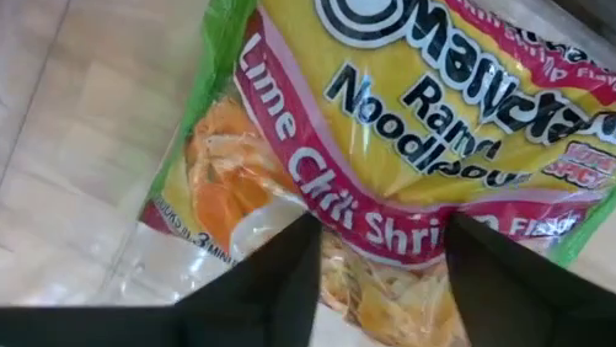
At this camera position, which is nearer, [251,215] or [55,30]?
[251,215]

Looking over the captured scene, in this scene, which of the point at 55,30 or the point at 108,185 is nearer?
the point at 55,30

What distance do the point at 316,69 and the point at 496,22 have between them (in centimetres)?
4.1

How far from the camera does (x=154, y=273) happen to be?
0.169 m

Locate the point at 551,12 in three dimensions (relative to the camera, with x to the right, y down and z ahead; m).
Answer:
(0.078, -0.051, 0.117)

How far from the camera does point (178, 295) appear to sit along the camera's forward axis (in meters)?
0.173

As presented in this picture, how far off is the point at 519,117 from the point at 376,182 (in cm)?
3.7

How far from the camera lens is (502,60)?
83 millimetres

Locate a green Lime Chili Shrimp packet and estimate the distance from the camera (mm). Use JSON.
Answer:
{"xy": [440, 99], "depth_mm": 85}

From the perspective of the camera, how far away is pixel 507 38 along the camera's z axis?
0.271 feet

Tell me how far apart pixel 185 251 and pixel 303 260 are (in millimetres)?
97

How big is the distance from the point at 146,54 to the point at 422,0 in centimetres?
9.5

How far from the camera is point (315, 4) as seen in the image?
0.272 ft

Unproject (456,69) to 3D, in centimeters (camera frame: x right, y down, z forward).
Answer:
(3.3, -2.3, 8.3)

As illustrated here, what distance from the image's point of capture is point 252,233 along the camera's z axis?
11.0cm

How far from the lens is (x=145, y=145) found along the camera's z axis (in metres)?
0.148

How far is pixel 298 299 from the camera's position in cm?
7.9

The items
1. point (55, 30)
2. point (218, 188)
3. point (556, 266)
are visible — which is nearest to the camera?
point (556, 266)
